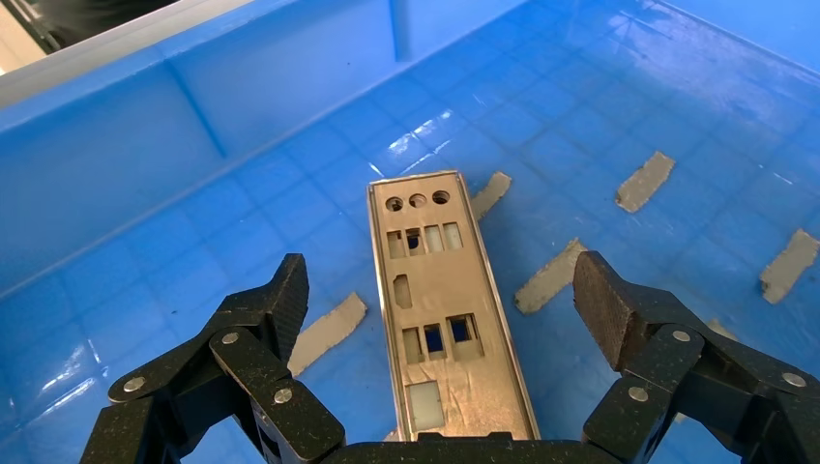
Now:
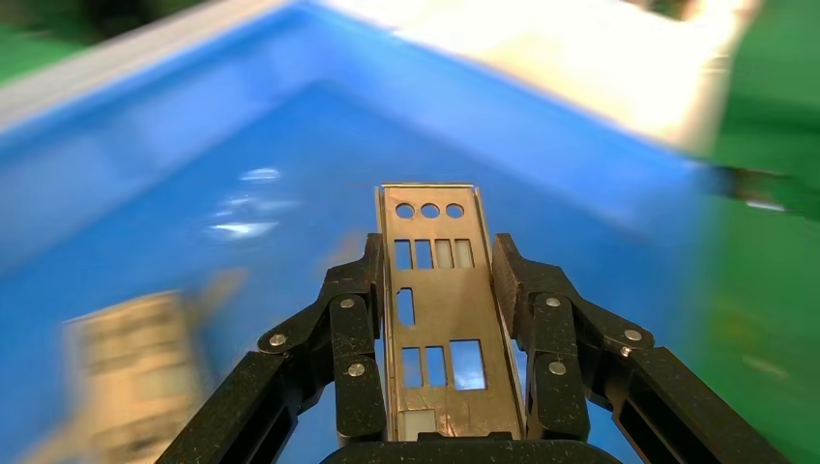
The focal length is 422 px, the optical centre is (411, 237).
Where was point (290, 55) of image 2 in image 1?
out of view
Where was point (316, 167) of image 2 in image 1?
[600, 76]
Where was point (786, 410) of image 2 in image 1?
out of view
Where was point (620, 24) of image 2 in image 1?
out of view
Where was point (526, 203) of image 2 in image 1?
out of view
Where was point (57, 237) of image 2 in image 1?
[329, 121]
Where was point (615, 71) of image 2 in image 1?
out of view
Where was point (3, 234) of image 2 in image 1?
[290, 109]
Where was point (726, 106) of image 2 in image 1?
out of view
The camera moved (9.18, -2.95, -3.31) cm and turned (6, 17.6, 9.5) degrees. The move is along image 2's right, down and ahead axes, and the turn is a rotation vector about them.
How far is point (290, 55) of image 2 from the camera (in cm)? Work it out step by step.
In image 1: out of view, so can't triangulate
Depth by eye ≈ 35.7 cm
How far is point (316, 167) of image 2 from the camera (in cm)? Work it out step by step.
In image 1: (600, 76)
Lens distortion: small
With the camera's turn undone = (600, 76) rotated by (-6, -17.6, -9.5) degrees = (434, 119)
Disparity in x = 434 - 316 = 118 px
Pixels from centre = 434 - 411 = 23 px
Depth = (focal length * move right - pixels from centre * move ahead) / disparity = (422 * 9.18 - 23 * (-3.31)) / 118 = (3873.96 - (-76.13)) / 118 = 3950.09 / 118 = 33.5 cm
